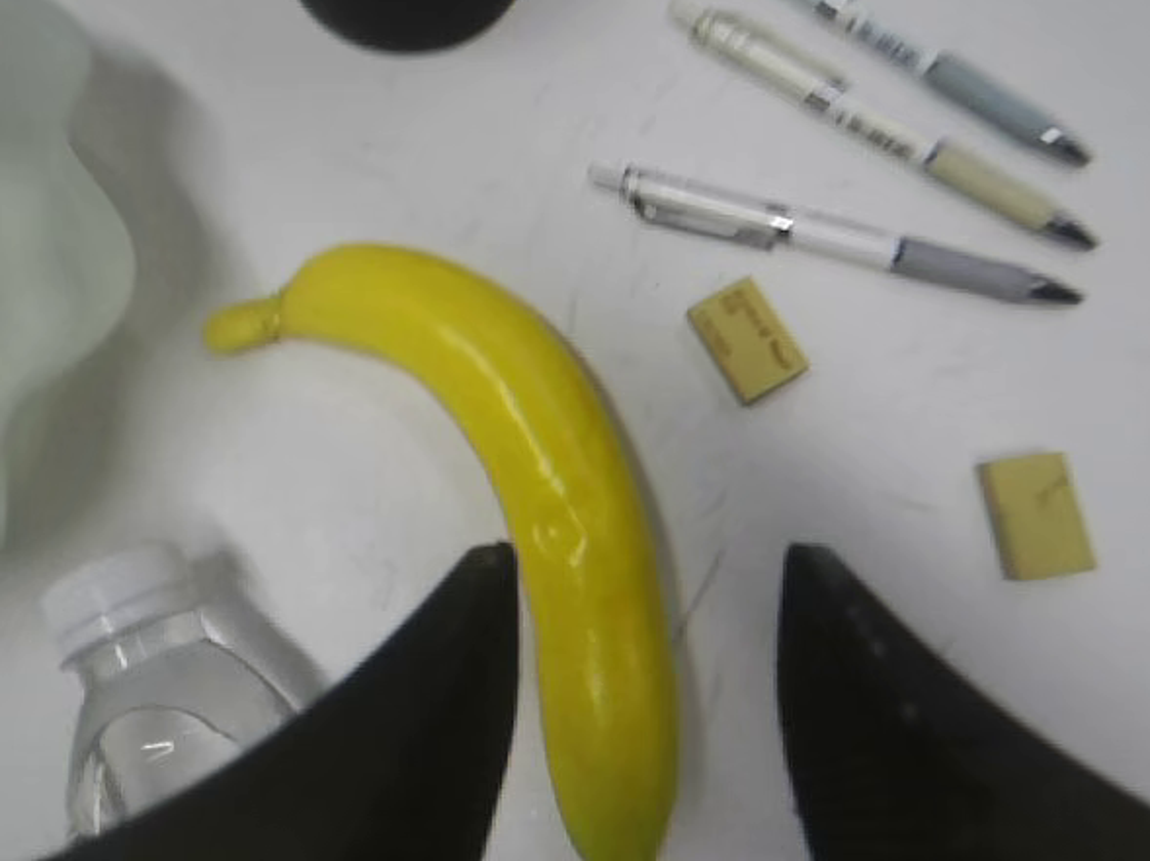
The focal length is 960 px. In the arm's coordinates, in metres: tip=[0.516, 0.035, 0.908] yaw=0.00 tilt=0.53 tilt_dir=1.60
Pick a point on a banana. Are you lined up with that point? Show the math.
Banana: at (504, 373)
Going straight down, the gripper lands at: (643, 565)
Error right in the image ≈ -0.035 m
Error up in the image ≈ 0.047 m
Image right, in the arm's axes = (cos(yaw), sin(yaw)) = (cos(0.00), sin(0.00)) = (1.000, 0.000)
Image up, in the arm's axes = (-sin(yaw), cos(yaw)) = (0.000, 1.000)
Move = error right · image right + error up · image up = -0.035 · (1.000, 0.000) + 0.047 · (0.000, 1.000) = (-0.035, 0.047) m
Target = tip + move = (0.516, 0.035) + (-0.035, 0.047) = (0.481, 0.082) m
Distance to move = √((-0.035)² + 0.047²) = 0.059 m
Lined up (within 0.02 m)? 0.059 ≥ 0.02, so no
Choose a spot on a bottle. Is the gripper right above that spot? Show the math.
Bottle: at (176, 705)
Going straight down, the gripper lands at: (643, 565)
Error right in the image ≈ -0.105 m
Error up in the image ≈ -0.031 m
Image right, in the arm's axes = (cos(yaw), sin(yaw)) = (cos(0.00), sin(0.00)) = (1.000, 0.000)
Image up, in the arm's axes = (-sin(yaw), cos(yaw)) = (0.000, 1.000)
Move = error right · image right + error up · image up = -0.105 · (1.000, 0.000) + (-0.031) · (0.000, 1.000) = (-0.105, -0.031) m
Target = tip + move = (0.516, 0.035) + (-0.105, -0.031) = (0.411, 0.004) m
Distance to move = √((-0.105)² + (-0.031)²) = 0.109 m
Lined up (within 0.02 m)? 0.109 ≥ 0.02, so no
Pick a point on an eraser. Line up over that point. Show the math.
Eraser: at (739, 328)
Going straight down, the gripper lands at: (643, 565)
Error right in the image ≈ 0.026 m
Error up in the image ≈ 0.064 m
Image right, in the arm's axes = (cos(yaw), sin(yaw)) = (cos(0.00), sin(0.00)) = (1.000, 0.000)
Image up, in the arm's axes = (-sin(yaw), cos(yaw)) = (0.000, 1.000)
Move = error right · image right + error up · image up = 0.026 · (1.000, 0.000) + 0.064 · (0.000, 1.000) = (0.026, 0.064) m
Target = tip + move = (0.516, 0.035) + (0.026, 0.064) = (0.542, 0.099) m
Distance to move = √(0.026² + 0.064²) = 0.069 m
Already lined up (within 0.02 m)? 0.069 ≥ 0.02, so no
